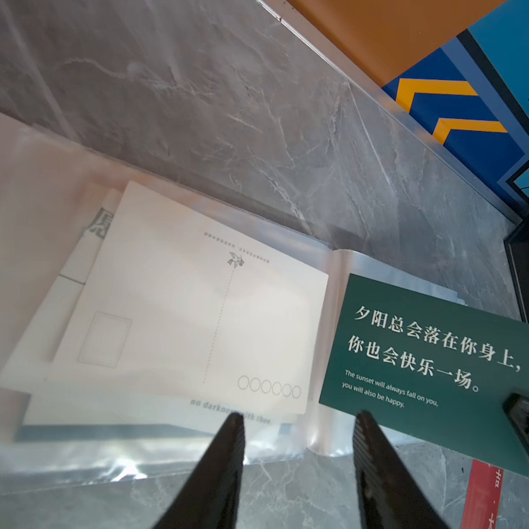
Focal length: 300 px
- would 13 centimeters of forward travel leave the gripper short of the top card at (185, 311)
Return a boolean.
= False
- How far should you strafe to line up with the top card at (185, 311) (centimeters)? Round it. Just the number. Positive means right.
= -6
